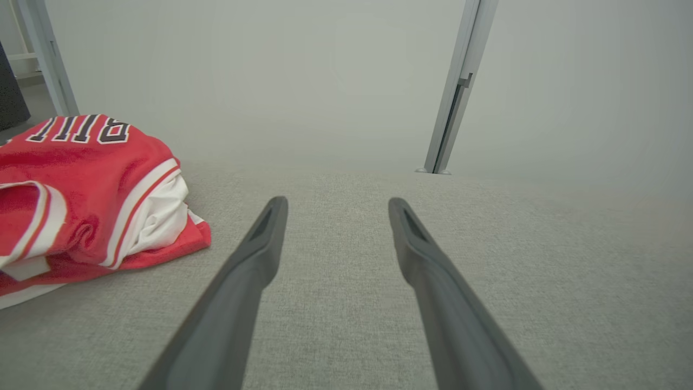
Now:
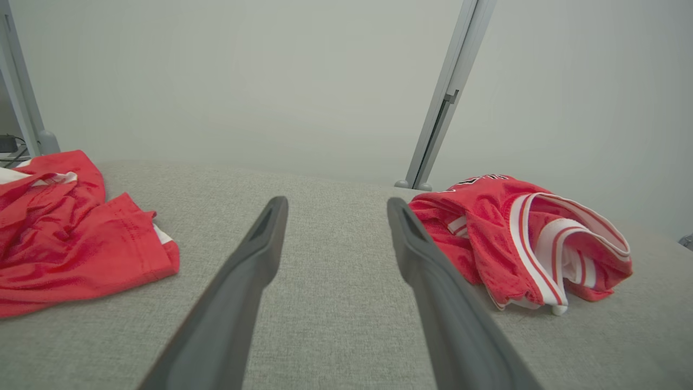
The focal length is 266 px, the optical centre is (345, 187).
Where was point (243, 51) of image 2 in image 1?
[260, 54]
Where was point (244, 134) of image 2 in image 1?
[266, 133]
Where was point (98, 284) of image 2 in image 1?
[145, 255]
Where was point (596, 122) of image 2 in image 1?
[623, 94]
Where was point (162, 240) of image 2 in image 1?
[195, 221]
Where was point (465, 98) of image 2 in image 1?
[480, 80]
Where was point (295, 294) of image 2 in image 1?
[311, 262]
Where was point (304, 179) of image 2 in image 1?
[321, 167]
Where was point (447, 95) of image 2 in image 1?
[461, 79]
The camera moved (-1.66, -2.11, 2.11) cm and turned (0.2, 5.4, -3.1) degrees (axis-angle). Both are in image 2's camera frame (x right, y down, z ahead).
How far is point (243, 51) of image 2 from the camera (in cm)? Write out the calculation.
In image 1: (260, 54)
Lens distortion: small
Without the rotation = (260, 54) rotated by (-0.2, -5.4, 3.1) degrees = (239, 45)
Parallax in y = 45 - 51 = -6 px, too small to triangulate
Estimated depth ≈ 58.9 cm
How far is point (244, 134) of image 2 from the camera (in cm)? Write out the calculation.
In image 1: (266, 133)
Lens distortion: small
Without the rotation = (266, 133) rotated by (-0.2, -5.4, 3.1) degrees = (241, 127)
Parallax in y = 127 - 134 = -7 px, too small to triangulate
Estimated depth ≈ 68.1 cm
